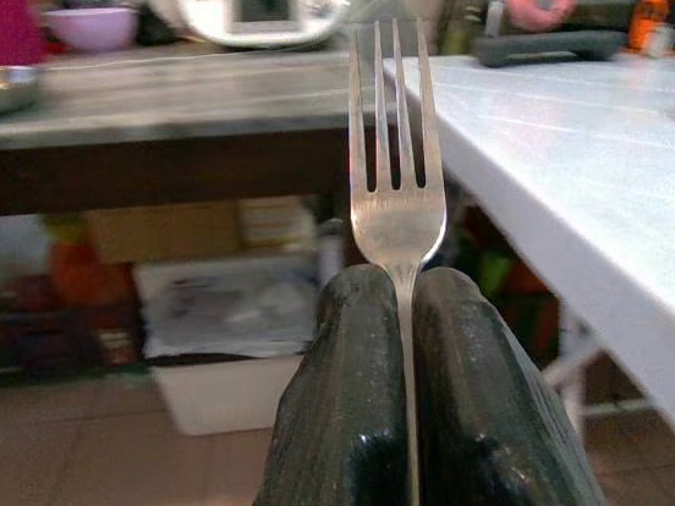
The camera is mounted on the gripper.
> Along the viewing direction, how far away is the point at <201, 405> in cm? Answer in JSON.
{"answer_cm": 99.5}
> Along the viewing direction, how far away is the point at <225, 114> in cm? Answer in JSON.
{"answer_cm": 49.6}
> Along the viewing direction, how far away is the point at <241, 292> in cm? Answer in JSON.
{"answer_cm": 102.5}
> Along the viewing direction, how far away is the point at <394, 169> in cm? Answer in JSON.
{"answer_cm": 15.0}
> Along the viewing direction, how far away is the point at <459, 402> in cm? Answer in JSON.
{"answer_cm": 6.0}
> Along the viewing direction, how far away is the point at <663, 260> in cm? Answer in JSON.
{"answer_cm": 22.1}
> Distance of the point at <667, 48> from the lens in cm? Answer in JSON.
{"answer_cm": 72.1}
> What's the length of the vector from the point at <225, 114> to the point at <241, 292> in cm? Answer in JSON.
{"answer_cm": 58.0}
